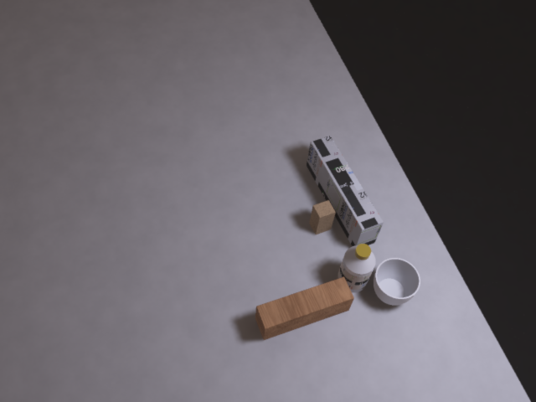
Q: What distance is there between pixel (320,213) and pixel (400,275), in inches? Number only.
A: 8.5
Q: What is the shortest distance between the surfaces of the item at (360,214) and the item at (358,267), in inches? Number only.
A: 1.5
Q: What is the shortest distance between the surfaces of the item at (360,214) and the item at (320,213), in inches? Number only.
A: 1.0
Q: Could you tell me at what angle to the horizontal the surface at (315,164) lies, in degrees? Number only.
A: 90
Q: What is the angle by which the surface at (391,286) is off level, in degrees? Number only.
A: 0
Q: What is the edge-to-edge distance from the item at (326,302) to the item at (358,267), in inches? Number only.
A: 0.3
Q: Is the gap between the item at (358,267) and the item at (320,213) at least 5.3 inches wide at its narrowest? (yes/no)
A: No
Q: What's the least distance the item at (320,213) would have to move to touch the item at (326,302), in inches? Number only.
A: 5.5
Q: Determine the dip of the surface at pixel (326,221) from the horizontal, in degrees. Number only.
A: 90
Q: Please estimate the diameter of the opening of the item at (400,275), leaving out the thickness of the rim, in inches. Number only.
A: 3.4
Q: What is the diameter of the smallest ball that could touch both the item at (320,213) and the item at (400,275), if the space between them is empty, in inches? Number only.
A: 5.7
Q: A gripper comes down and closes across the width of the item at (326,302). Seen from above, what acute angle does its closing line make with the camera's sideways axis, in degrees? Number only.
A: 65
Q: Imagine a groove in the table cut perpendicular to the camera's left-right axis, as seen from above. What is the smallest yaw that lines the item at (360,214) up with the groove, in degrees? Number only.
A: 28
